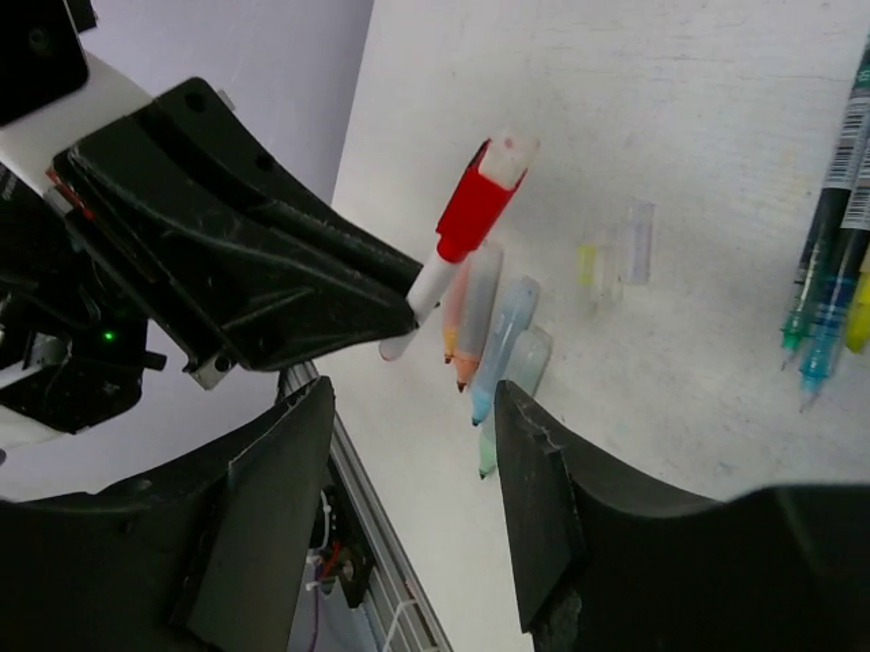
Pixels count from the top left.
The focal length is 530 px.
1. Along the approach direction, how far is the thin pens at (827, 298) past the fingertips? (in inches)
approx. 1.7 inches
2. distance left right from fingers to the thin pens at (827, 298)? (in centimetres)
right 14.0 centimetres
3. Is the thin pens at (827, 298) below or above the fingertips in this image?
above
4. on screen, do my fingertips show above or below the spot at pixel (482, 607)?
above
